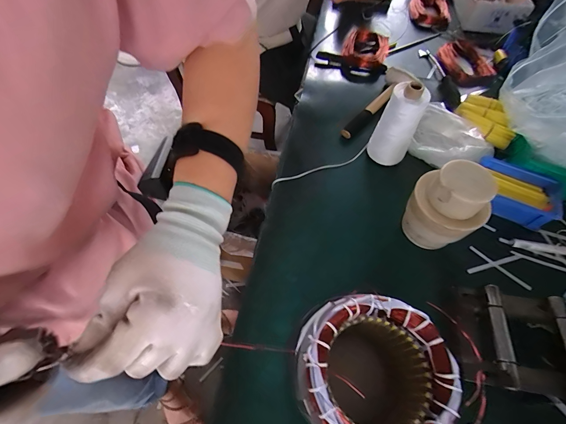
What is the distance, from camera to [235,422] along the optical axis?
1.308 feet

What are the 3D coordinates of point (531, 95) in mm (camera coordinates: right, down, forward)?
(442, -208, 518)

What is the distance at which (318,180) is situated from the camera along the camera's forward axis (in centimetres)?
61.5

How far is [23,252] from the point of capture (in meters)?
0.208

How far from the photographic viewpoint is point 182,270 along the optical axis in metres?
0.215

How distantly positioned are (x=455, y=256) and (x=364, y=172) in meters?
0.237

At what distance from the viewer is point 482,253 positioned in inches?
20.21

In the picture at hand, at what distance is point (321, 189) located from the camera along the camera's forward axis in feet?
1.992

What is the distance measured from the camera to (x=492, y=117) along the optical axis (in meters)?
0.645

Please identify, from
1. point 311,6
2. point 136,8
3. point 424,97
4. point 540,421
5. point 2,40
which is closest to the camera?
point 2,40

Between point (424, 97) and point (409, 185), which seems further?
point (409, 185)

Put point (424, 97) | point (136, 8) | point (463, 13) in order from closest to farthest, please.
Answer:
point (136, 8) → point (424, 97) → point (463, 13)

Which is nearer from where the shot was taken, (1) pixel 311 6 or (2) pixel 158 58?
(2) pixel 158 58

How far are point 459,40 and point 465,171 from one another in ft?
1.838

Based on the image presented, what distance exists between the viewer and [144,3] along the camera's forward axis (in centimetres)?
20.4

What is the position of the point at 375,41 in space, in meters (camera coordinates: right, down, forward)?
(0.260, -0.476, 0.812)

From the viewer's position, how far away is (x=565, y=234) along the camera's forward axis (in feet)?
1.705

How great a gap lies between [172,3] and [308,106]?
547 millimetres

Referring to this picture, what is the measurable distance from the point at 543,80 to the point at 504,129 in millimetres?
97

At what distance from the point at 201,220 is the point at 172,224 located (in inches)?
0.92

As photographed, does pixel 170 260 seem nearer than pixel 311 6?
Yes

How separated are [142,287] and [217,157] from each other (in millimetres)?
126

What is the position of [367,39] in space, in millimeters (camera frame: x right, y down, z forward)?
(242, -493, 831)
